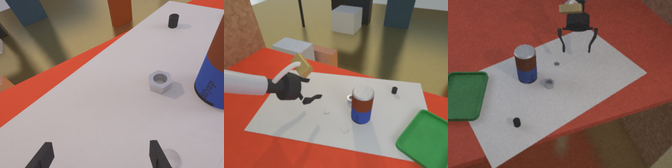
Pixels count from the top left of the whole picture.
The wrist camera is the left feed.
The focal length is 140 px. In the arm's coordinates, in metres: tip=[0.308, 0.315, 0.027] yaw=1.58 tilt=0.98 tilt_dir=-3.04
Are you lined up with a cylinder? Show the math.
Cylinder: at (173, 20)
Spot straight below the gripper: (114, 163)
Gap right in the image: about 0.135 m
Gap up in the image: about 0.264 m
Image right, in the arm's axes = (cos(yaw), sin(yaw)) = (cos(1.58), sin(1.58)) = (-0.009, 1.000)
Image up, in the arm's axes = (-sin(yaw), cos(yaw)) = (-1.000, -0.009)
Move = gap right * image right + gap up * image up = 0.135 * (-0.009, 1.000) + 0.264 * (-1.000, -0.009) = (-0.265, 0.133) m
New position = tip + move = (0.308, 0.315) + (-0.265, 0.133) = (0.043, 0.448) m
Distance to move = sqrt((-0.265)^2 + 0.133^2) = 0.297 m
Lined up (within 0.02 m)? 0.297 >= 0.02, so no
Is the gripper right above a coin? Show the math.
Coin: at (172, 158)
Spot straight below the gripper: (114, 163)
Gap right in the image: about 0.068 m
Gap up in the image: about 0.003 m
Image right, in the arm's axes = (cos(yaw), sin(yaw)) = (cos(1.58), sin(1.58)) = (-0.009, 1.000)
Image up, in the arm's axes = (-sin(yaw), cos(yaw)) = (-1.000, -0.009)
Move = gap right * image right + gap up * image up = 0.068 * (-0.009, 1.000) + 0.003 * (-1.000, -0.009) = (-0.004, 0.068) m
New position = tip + move = (0.308, 0.315) + (-0.004, 0.068) = (0.304, 0.383) m
Distance to move = sqrt((-0.004)^2 + 0.068^2) = 0.068 m
Lined up (within 0.02 m)? 0.068 >= 0.02, so no
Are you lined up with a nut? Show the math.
Nut: at (160, 77)
Spot straight below the gripper: (114, 163)
Gap right in the image: about 0.079 m
Gap up in the image: about 0.119 m
Image right, in the arm's axes = (cos(yaw), sin(yaw)) = (cos(1.58), sin(1.58)) = (-0.009, 1.000)
Image up, in the arm's axes = (-sin(yaw), cos(yaw)) = (-1.000, -0.009)
Move = gap right * image right + gap up * image up = 0.079 * (-0.009, 1.000) + 0.119 * (-1.000, -0.009) = (-0.120, 0.078) m
New position = tip + move = (0.308, 0.315) + (-0.120, 0.078) = (0.188, 0.393) m
Distance to move = sqrt((-0.120)^2 + 0.078^2) = 0.143 m
Lined up (within 0.02 m)? 0.143 >= 0.02, so no
